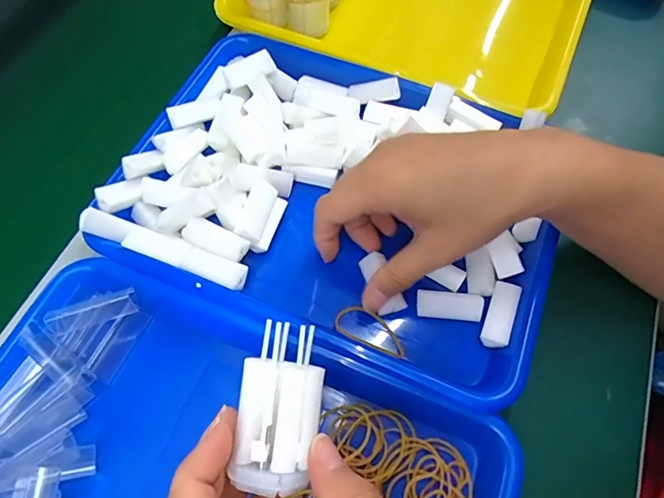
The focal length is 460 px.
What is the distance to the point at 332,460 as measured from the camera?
20.6cm

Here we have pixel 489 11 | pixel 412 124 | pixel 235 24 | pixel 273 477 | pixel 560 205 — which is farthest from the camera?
pixel 489 11

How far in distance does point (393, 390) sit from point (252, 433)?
0.12 m

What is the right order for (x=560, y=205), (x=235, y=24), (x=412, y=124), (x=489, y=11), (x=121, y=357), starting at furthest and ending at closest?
1. (x=489, y=11)
2. (x=235, y=24)
3. (x=412, y=124)
4. (x=121, y=357)
5. (x=560, y=205)

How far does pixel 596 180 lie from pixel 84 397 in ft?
1.16

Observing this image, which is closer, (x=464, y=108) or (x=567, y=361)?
(x=567, y=361)

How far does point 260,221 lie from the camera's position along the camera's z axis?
0.35 metres

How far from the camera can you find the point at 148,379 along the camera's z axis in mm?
324

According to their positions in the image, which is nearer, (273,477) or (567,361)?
(273,477)

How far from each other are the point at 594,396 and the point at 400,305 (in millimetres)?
150

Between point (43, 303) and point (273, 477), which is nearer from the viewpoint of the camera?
point (273, 477)

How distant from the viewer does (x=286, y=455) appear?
209mm

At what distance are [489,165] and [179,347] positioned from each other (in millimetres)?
242

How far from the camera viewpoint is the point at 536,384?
1.117 ft

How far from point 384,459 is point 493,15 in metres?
0.55

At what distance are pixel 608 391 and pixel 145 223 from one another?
1.190 ft

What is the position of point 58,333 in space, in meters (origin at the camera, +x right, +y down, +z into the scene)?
(-0.180, 0.056, 0.306)

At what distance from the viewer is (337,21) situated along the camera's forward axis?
0.68 metres

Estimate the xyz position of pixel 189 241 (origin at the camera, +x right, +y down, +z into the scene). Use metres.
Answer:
(-0.105, -0.005, 0.340)

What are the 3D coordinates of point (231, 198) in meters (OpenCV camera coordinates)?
(-0.076, -0.038, 0.351)

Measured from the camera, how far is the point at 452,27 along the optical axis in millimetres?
633

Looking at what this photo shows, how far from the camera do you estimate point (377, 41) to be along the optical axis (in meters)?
0.70

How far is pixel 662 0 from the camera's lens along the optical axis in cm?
50.4
